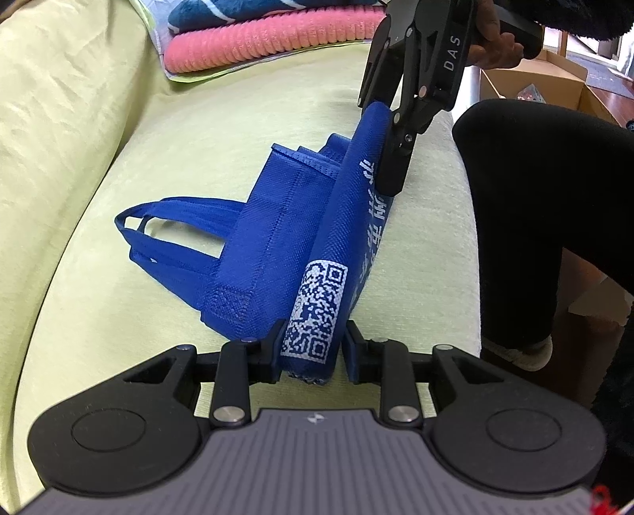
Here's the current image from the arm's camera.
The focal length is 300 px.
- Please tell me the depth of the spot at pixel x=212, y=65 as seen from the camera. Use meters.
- 0.512 m
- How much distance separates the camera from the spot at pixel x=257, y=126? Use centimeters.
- 34.1 cm
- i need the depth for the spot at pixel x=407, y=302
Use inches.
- 7.3 in
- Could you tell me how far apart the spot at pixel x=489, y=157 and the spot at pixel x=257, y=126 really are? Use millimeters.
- 274 mm
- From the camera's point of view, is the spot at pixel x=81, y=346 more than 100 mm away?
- Yes
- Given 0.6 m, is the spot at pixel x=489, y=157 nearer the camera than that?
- Yes
